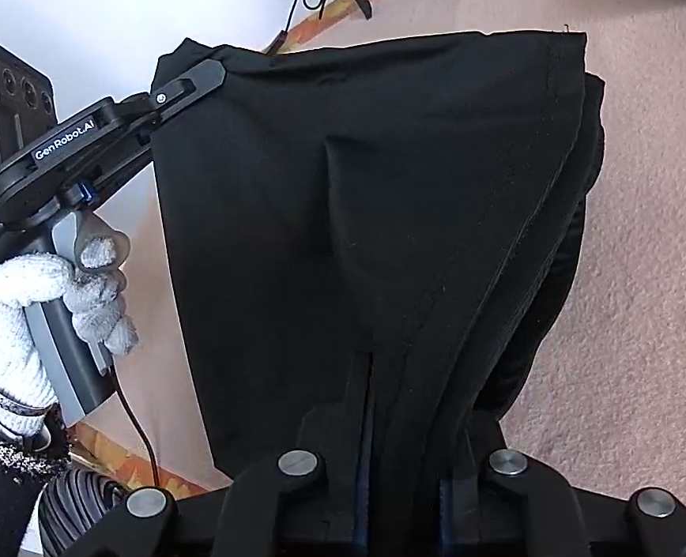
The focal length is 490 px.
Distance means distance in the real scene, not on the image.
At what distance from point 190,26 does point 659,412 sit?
80.9cm

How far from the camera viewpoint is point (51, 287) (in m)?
0.23

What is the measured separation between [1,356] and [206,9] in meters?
0.63

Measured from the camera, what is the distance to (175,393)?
0.42 metres

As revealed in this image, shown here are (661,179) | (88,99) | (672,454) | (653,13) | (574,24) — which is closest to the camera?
(672,454)

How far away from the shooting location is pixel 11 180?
0.621 feet

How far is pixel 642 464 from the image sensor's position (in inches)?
5.89

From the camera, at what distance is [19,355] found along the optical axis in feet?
0.76

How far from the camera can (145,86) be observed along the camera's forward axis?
2.858ft

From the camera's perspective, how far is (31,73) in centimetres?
25.1

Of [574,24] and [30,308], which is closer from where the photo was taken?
[30,308]

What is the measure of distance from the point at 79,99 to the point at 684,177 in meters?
1.15

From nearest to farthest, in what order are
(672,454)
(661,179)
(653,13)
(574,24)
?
(672,454) → (661,179) → (653,13) → (574,24)

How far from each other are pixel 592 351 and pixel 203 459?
28.5 cm

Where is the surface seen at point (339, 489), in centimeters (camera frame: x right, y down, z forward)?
(-0.1, 3.5, 7.6)

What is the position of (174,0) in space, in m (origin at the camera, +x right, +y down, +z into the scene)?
(-0.278, -0.431, 0.654)

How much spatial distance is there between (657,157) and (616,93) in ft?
0.17

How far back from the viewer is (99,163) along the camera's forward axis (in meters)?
0.23

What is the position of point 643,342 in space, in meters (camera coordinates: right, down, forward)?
(0.120, 0.028, 0.170)

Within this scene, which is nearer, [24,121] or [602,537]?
[602,537]

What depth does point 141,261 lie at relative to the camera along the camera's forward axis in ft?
2.14

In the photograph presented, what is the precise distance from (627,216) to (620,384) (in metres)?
0.08

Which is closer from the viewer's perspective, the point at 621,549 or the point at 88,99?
the point at 621,549
